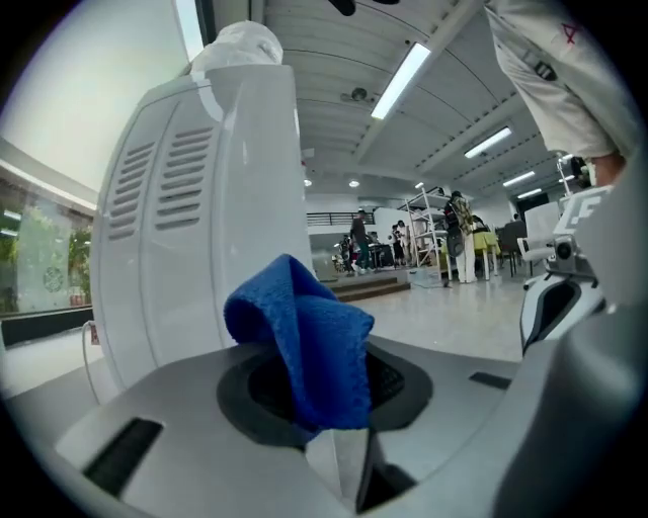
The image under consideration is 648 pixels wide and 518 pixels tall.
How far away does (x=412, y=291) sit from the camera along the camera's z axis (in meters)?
2.106

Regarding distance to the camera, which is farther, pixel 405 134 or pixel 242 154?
pixel 405 134

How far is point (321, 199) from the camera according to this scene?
4977mm

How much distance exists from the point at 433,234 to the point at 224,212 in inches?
141.18

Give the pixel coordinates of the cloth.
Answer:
(304, 333)

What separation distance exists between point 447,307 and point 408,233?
281.5 cm

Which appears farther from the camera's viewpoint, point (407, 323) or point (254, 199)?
point (407, 323)

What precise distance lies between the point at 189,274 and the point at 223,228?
47 millimetres

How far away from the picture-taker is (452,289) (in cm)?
174.7

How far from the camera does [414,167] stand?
340.8 centimetres

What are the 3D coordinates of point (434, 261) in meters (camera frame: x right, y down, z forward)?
(2.355, 0.074, 2.847)

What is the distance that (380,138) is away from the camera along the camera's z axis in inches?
95.04

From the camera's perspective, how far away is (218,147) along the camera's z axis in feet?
0.364

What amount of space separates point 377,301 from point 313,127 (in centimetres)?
289.5

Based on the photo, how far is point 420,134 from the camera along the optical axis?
222.0 centimetres

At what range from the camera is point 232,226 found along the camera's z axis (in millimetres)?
112

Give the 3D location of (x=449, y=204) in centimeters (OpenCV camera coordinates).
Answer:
(193.1, -82.7, 191.2)

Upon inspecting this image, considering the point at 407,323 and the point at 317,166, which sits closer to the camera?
the point at 407,323
